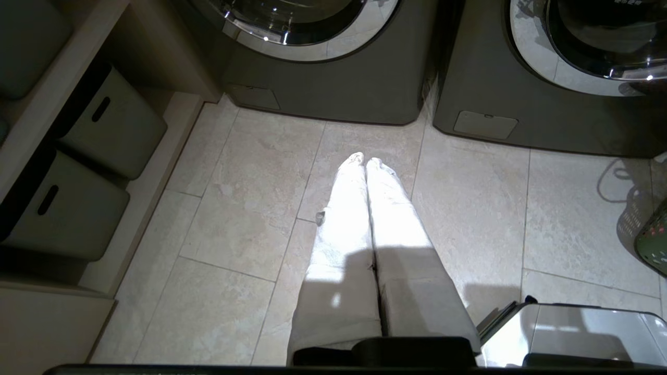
Is the gap between the camera and the point at 570,182 smaller than 3 meters?
Answer: yes
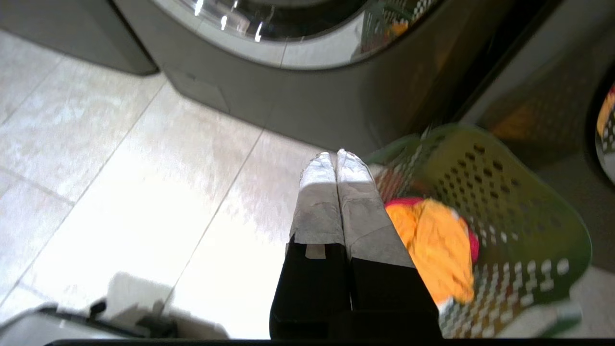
Is the gap between the camera and the point at 480,157 smaller than 0.4 meters?
Answer: no
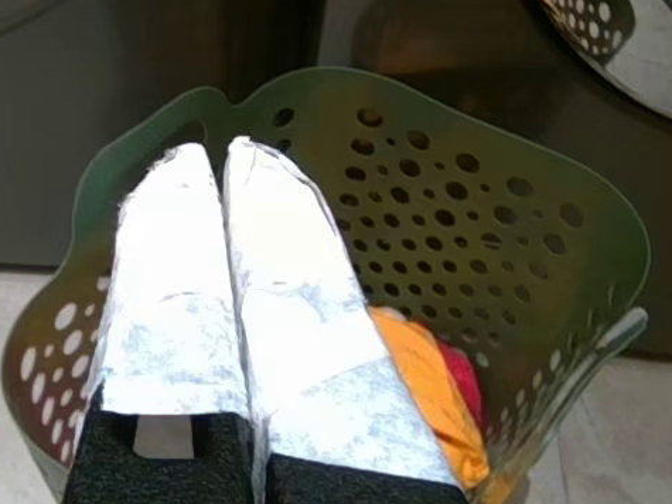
Is the gap between the camera and the point at 517,426 smaller than 0.3 meters?
Answer: no
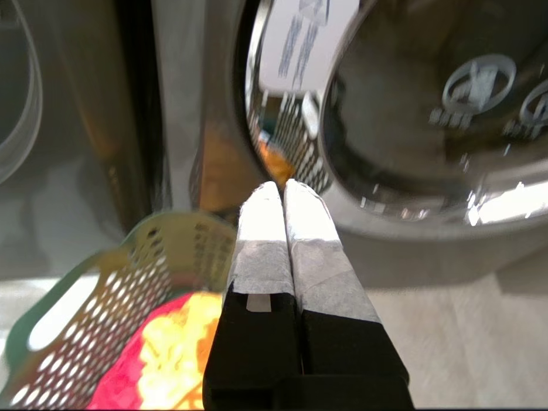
Is the gap between the camera and the point at 532,155 smaller than 0.3 meters?
Answer: no
